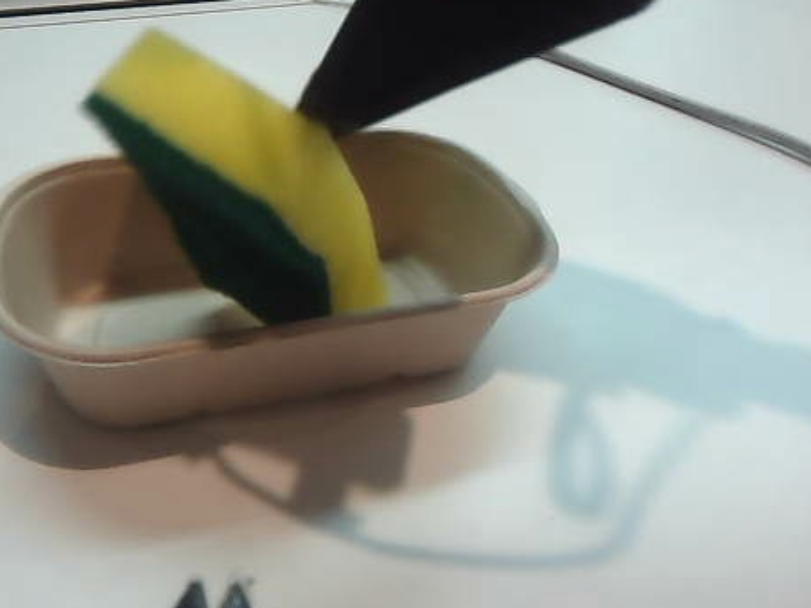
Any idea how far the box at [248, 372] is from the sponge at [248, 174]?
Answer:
It comes to 6.7 centimeters.
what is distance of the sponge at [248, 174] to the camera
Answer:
Maybe 20.5 centimeters.
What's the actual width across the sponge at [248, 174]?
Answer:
5.2 centimeters wide.
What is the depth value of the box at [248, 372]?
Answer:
24.5 centimeters.
